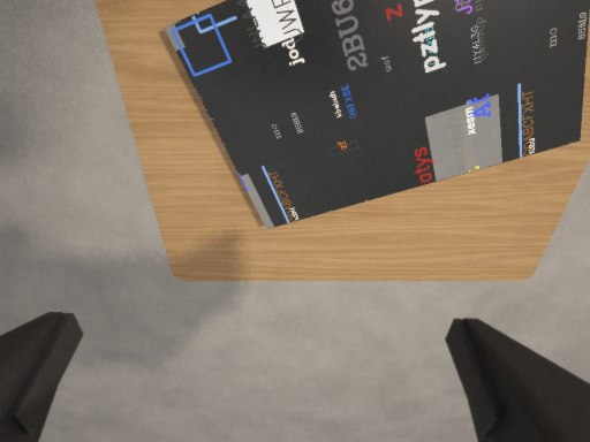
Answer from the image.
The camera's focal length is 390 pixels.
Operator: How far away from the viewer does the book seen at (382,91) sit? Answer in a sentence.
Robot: It's about 22.7 cm away.
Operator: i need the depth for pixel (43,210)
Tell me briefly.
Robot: About 29.9 cm from the camera.
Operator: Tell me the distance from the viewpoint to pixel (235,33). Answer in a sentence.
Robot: I'd say 21.0 cm.
